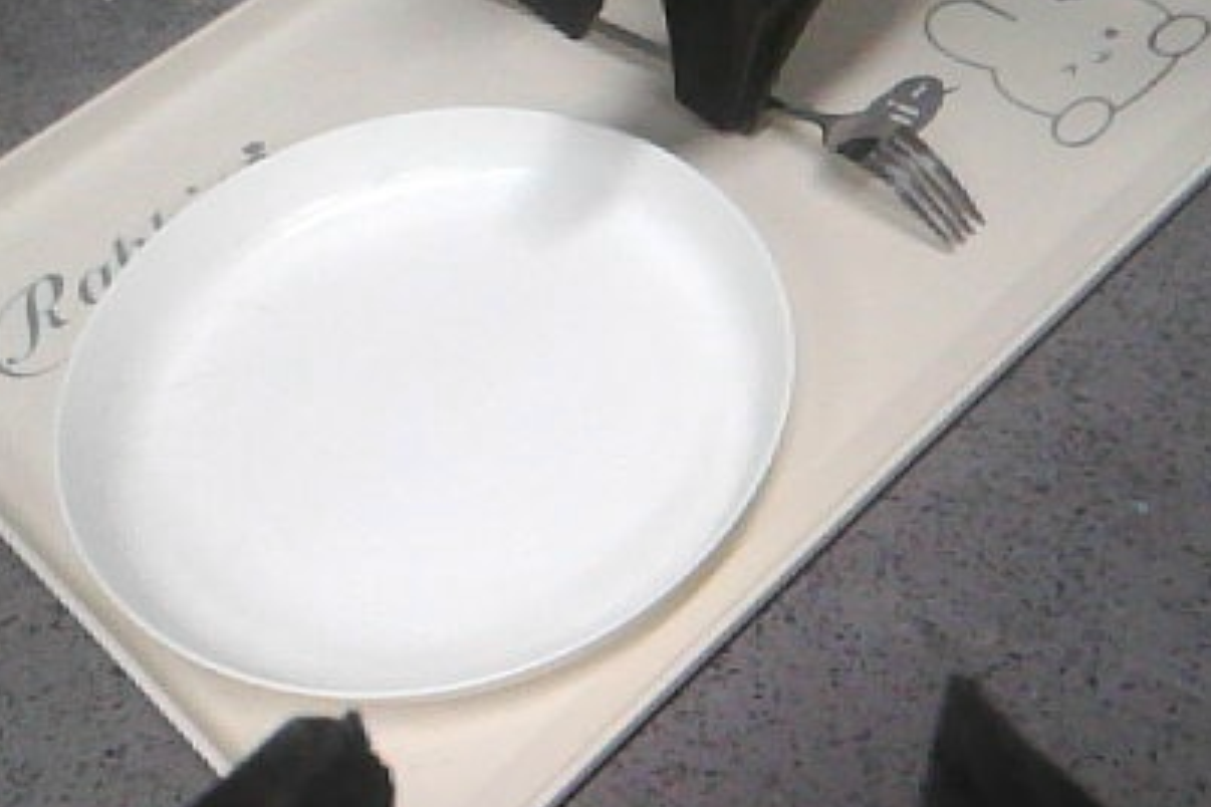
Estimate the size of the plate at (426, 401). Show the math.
True span ≈ 18.0 cm
Edges: (61, 405), (787, 405)
Apparent span = 787 − 61 = 726 px
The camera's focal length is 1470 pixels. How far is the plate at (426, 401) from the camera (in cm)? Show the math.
Distance from the camera = focal length × true span / apparent span = 1470 × 18.0 / 726 = 36.4 cm
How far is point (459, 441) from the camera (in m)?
0.37
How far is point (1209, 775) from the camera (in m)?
0.31
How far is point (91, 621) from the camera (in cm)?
34.5
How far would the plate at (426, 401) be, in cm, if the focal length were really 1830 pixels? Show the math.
Distance from the camera = focal length × true span / apparent span = 1830 × 18.0 / 726 = 45.4 cm
